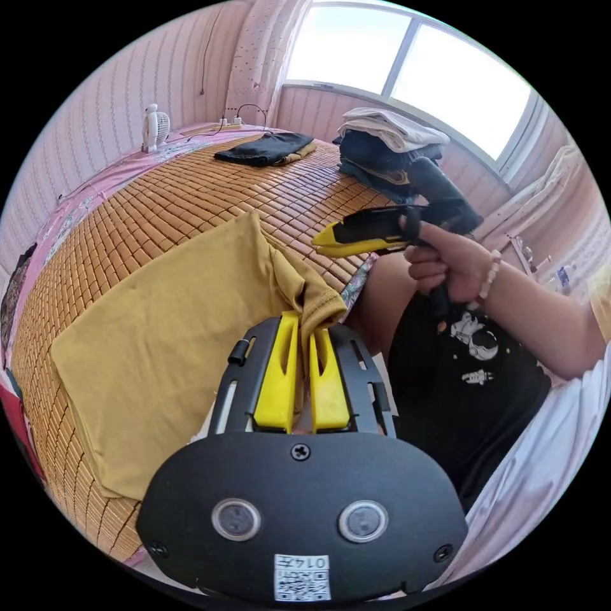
Question: Between the point at column 309, row 219 and the point at column 381, row 337, which is at greater depth? Answer in a sentence.
Answer: Depth comparison of the point at column 309, row 219 and the point at column 381, row 337: the farther is the point at column 309, row 219.

Question: distance between the point at column 341, row 266 and the point at column 398, row 361? Roughly is fine. Answer in a sentence.
Answer: The point at column 398, row 361 lies at a distance from the point at column 341, row 266 of about 19 centimetres.

Question: Find the distance between the point at column 343, row 262 and the camera. Roughly is fine. Answer in a sentence.
Answer: Relative to the camera, the point at column 343, row 262 sits at a depth of 33 centimetres.

Question: The point at column 341, row 266 — depth? Roughly is fine. Answer in a sentence.
Answer: Along the camera's viewing axis, the point at column 341, row 266 is 32 centimetres out.

Question: Quick one: the point at column 354, row 314 or the point at column 285, row 244, which is farther out from the camera? Answer in a sentence.
Answer: Checking the point at column 285, row 244 against the point at column 354, row 314, the farther from the camera turns out to be the point at column 354, row 314.

Question: From the camera, how far is the point at column 398, row 361? Roughly is fine. Answer in a sentence.
Answer: The camera sees the point at column 398, row 361 at a depth of 26 centimetres.

